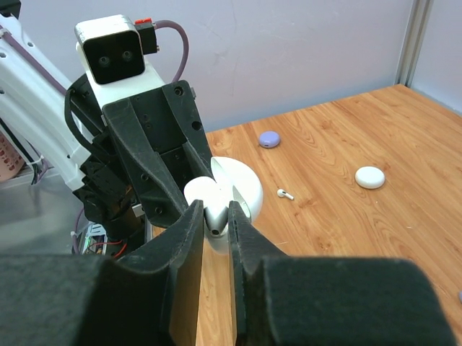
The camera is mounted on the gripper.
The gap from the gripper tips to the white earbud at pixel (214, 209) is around 0.7cm.
